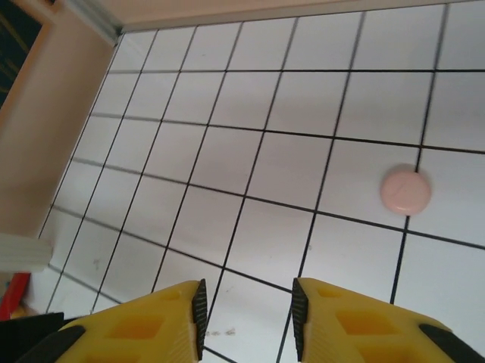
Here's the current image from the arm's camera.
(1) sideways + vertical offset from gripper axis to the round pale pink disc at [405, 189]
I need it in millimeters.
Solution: Right 170 mm; down 73 mm.
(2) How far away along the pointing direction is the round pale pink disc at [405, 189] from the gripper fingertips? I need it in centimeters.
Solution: 21.4 cm.
